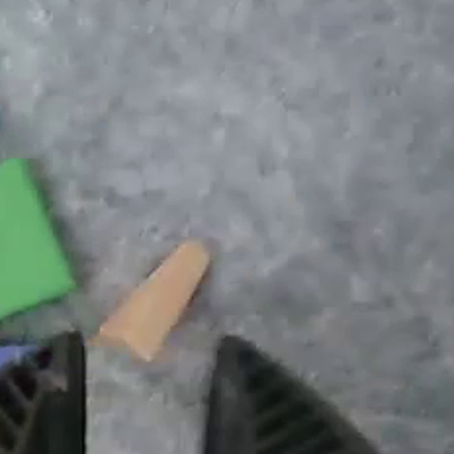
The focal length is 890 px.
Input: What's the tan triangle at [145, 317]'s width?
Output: 1.3 cm
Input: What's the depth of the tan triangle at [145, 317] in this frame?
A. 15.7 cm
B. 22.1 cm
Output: B. 22.1 cm
